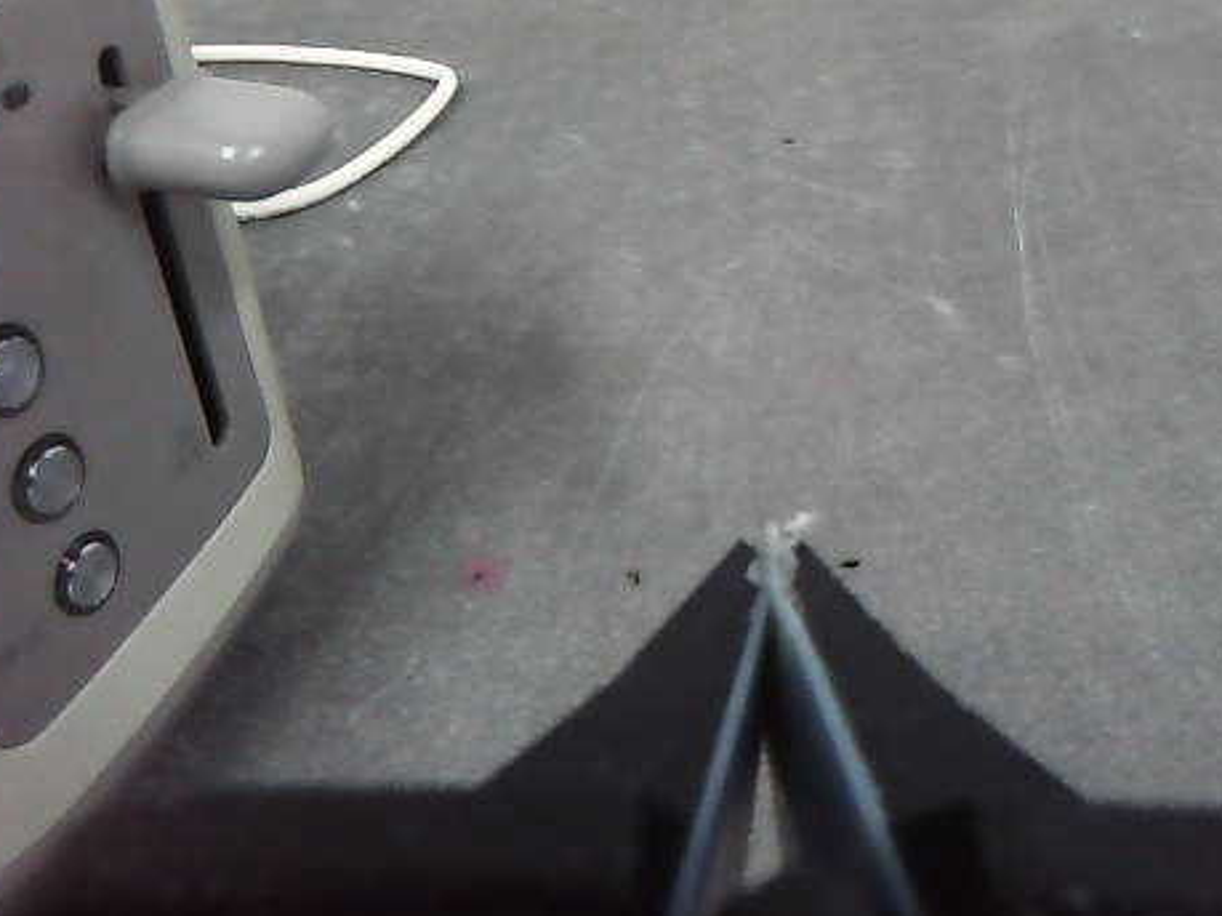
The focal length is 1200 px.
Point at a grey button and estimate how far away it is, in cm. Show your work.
Pixel: (86, 581)
Opposite edges: (87, 536), (87, 611)
Size in the image = 611 - 536 = 75 px
True size ~ 1.3 cm
Depth = focal length * true size / size in the image = 1200 * 1.3 / 75 = 20.8 cm
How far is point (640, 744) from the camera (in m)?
0.09
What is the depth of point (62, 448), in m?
0.19
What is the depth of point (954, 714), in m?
0.09
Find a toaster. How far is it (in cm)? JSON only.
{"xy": [110, 454], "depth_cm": 20.2}
